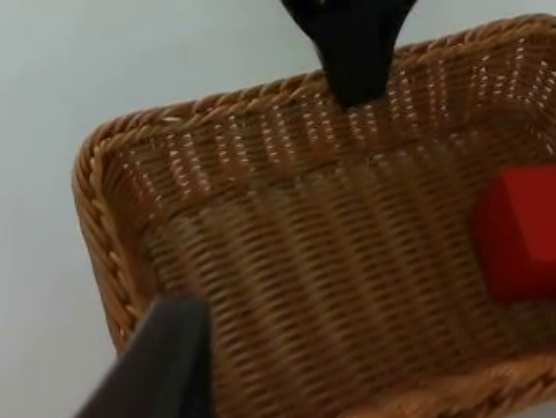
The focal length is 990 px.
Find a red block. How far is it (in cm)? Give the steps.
Location: (545, 231)
Edges: (543, 168), (552, 298)
Apparent size = √((552 − 543)² + (298 − 168)²) = 130 px
True size ≈ 6.5 cm
Depth = focal length × true size / apparent size = 990 × 6.5 / 130 = 49.5 cm
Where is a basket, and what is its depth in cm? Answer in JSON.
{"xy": [267, 202], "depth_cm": 52.2}
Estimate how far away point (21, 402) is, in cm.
46.4
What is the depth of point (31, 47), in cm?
58.2
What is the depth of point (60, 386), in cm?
47.0
